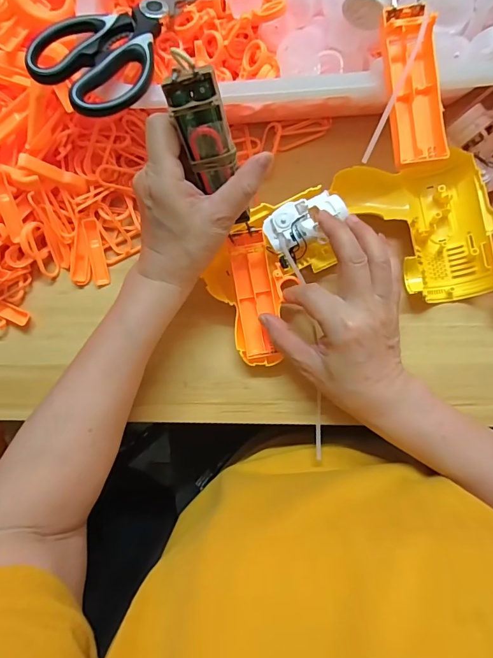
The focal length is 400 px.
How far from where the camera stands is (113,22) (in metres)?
0.299

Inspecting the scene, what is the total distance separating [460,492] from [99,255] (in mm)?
355

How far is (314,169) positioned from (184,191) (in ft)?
0.553

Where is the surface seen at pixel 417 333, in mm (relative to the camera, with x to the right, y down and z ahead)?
(154, 4, 364)

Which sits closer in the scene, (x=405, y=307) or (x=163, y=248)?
(x=163, y=248)

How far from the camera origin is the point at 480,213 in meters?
0.341

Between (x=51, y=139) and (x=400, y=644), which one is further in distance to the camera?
(x=51, y=139)

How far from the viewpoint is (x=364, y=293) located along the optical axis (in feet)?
0.966

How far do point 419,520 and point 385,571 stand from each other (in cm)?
5.0

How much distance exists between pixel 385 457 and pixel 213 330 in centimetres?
19.1

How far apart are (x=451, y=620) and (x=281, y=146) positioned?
372mm

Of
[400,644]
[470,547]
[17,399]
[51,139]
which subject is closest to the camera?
[400,644]

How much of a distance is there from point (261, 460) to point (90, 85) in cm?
34.7

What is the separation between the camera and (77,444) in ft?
0.883

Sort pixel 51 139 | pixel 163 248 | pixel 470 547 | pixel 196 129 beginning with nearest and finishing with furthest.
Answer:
pixel 470 547
pixel 196 129
pixel 163 248
pixel 51 139

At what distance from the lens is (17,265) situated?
371mm

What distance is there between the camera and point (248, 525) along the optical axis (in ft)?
0.830

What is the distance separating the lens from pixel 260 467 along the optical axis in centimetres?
36.5

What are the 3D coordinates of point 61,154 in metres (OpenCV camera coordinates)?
(-0.170, -0.160, 0.352)

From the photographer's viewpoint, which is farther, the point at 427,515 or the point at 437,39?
the point at 437,39

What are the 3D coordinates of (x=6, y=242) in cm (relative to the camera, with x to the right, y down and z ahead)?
(-22.2, -8.0, 35.5)

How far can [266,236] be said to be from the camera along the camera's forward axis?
34.2cm

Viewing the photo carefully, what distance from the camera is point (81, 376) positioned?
0.281m
